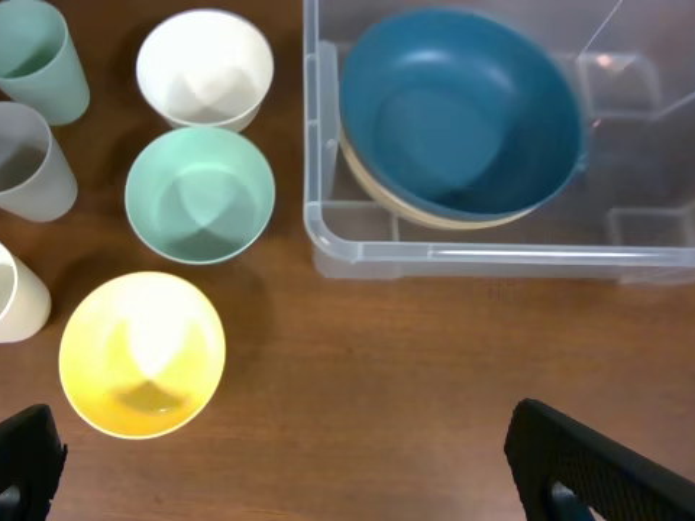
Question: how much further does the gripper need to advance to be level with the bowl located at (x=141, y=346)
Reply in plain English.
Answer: It's 24.3 centimeters.

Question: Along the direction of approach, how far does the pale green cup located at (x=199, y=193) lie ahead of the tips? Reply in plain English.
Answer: Estimated 33.6 centimeters.

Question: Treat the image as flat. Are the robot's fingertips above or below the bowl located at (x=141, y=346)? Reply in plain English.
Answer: In the image, the robot's fingertips are below the bowl located at (x=141, y=346).

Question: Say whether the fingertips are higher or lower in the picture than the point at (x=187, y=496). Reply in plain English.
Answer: The fingertips are higher in the picture.

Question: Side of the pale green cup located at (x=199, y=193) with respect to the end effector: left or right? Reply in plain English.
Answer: Left.

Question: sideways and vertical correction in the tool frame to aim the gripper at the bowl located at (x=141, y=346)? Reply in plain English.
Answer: The gripper should go 12.2 centimeters left and 15.9 centimeters down.

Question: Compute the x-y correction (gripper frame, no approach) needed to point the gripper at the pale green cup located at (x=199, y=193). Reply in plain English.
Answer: It's 8.2 centimeters left and 5.9 centimeters down.

